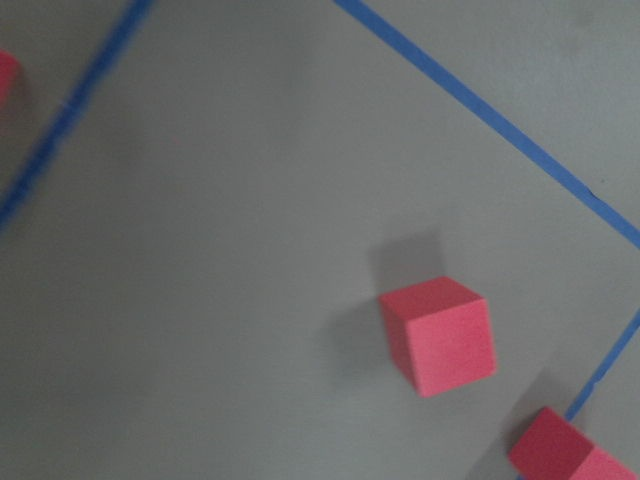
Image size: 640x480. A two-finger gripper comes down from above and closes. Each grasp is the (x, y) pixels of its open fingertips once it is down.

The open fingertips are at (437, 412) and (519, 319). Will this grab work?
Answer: No

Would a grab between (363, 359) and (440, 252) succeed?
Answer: No

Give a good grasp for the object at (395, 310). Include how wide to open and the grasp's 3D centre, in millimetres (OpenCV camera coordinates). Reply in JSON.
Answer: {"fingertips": [[369, 342], [489, 318]], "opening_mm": 82, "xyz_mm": [70, 56, 295]}

